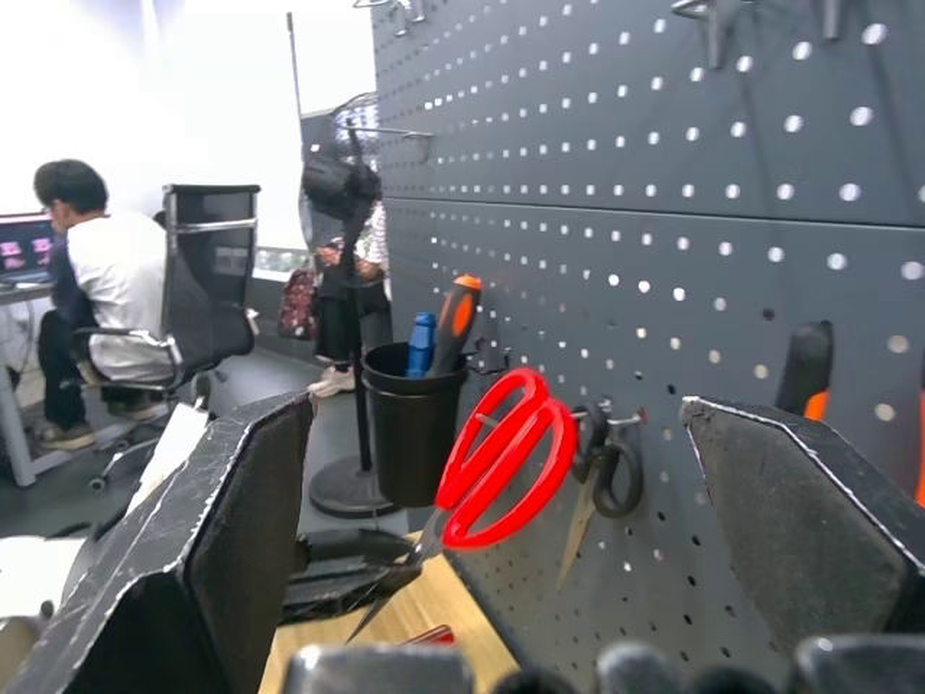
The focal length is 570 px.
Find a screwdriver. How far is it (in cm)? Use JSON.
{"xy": [457, 317], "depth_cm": 43.9}
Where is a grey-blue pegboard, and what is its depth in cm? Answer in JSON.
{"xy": [766, 174], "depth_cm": 22.2}
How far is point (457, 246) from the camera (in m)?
0.499
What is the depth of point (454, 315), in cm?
44.0
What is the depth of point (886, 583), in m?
0.061
